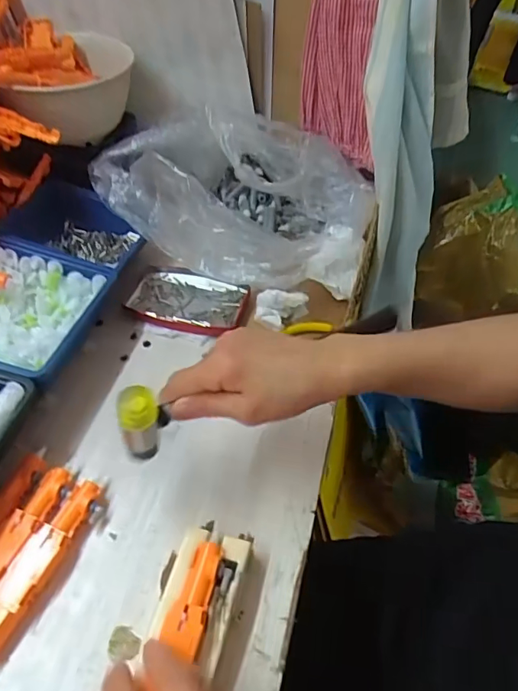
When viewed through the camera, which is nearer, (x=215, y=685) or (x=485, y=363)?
(x=215, y=685)

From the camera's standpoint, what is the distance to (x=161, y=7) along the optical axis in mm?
557

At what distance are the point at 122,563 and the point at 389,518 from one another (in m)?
0.750

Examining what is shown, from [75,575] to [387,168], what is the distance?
0.426 metres

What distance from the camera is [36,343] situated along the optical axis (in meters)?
0.427

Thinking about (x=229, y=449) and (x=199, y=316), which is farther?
(x=199, y=316)

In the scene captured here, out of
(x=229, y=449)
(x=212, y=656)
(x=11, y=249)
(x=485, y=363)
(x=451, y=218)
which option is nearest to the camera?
(x=212, y=656)

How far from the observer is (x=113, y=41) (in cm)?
60.1

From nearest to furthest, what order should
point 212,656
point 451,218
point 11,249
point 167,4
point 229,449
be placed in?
point 212,656
point 229,449
point 11,249
point 167,4
point 451,218

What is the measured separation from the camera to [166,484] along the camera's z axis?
390mm

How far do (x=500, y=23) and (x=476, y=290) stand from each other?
2156 mm

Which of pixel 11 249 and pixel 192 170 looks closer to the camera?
pixel 11 249

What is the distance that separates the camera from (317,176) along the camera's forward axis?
607 mm

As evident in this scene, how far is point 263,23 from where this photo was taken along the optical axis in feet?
1.906

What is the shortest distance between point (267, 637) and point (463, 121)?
53.9 centimetres

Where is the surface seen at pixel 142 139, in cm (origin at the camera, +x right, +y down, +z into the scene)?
(-12.9, -22.8, 55.1)

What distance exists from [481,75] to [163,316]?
8.508 feet

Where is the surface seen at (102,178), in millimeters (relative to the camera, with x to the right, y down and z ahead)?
(-175, -187, 557)

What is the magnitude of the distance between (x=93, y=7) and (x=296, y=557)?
63.3cm

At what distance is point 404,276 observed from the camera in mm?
556

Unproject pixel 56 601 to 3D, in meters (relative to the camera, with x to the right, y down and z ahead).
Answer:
(-0.135, 0.171, 0.332)

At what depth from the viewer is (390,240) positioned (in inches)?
20.14

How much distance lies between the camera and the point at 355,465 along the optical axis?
3.155ft
